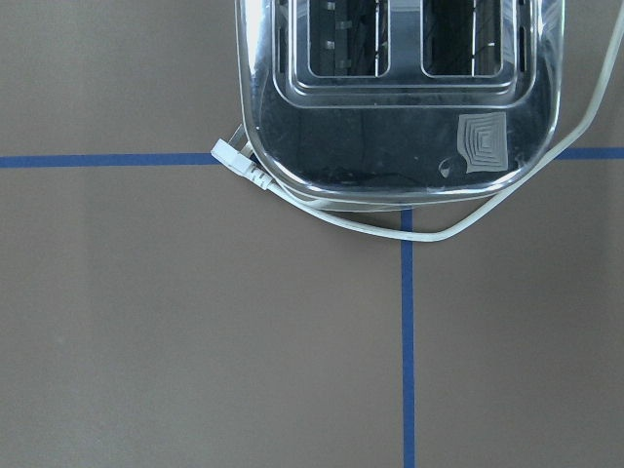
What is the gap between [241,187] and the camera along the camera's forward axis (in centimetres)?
40.0

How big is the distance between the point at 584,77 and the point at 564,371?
255mm

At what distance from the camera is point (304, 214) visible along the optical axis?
402 mm

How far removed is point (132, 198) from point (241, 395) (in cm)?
18.8

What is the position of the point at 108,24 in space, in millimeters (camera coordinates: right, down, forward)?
(-205, -175, 397)

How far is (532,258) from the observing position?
1.339 ft

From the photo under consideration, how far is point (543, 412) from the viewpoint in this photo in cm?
40.8

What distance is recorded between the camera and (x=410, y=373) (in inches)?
15.92

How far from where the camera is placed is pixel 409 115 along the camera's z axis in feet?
0.699

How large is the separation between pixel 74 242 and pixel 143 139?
10.3cm

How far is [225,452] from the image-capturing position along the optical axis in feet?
1.309

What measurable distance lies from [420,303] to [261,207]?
0.157 metres

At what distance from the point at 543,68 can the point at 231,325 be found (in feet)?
0.995

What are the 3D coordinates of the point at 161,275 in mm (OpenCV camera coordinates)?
(-160, 35, 398)

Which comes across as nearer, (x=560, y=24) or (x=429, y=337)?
(x=560, y=24)

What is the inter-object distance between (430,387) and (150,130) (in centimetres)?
32.0

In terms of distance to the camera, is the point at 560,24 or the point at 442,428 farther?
the point at 442,428

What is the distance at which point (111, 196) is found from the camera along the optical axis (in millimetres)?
396

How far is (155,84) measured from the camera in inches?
15.67

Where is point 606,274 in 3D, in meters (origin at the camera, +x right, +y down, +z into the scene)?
(0.219, 0.035, 0.410)

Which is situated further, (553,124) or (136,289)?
(136,289)
